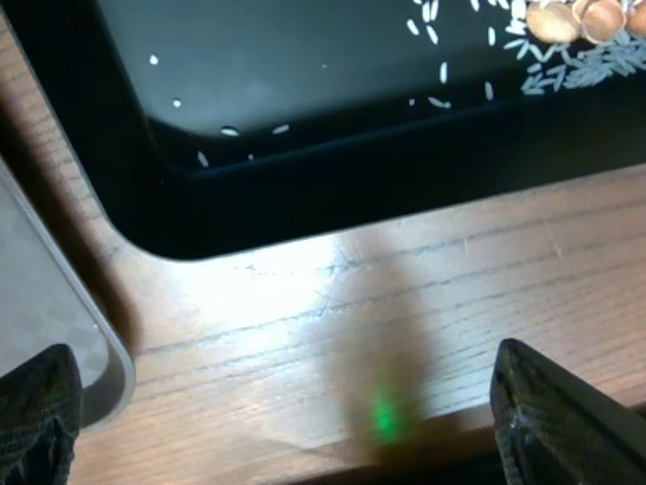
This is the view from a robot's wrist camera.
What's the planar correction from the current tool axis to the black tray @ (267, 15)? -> Go 3 mm to the left and 49 mm up.
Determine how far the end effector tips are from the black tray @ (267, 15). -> Estimated at 124 mm.
